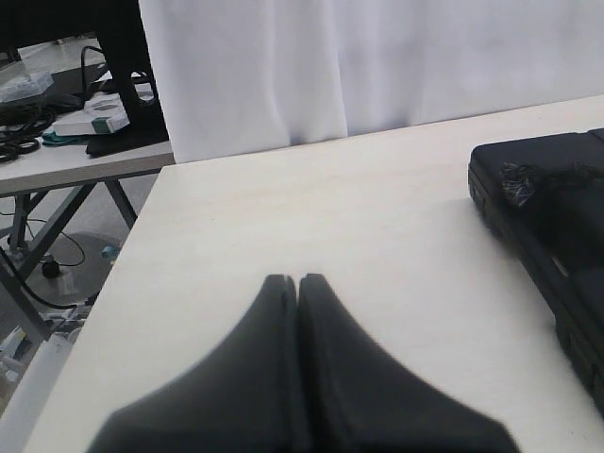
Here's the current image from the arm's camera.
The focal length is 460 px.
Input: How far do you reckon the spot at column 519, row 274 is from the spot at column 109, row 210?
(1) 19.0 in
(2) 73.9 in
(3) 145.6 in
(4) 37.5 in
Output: 2
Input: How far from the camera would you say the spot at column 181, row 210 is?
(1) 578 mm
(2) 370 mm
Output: 1
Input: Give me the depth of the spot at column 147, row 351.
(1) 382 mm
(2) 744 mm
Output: 1
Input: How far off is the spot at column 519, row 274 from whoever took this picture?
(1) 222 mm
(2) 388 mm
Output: 2
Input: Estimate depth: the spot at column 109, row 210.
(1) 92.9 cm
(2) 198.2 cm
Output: 2
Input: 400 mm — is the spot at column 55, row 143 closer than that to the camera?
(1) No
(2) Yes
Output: 1
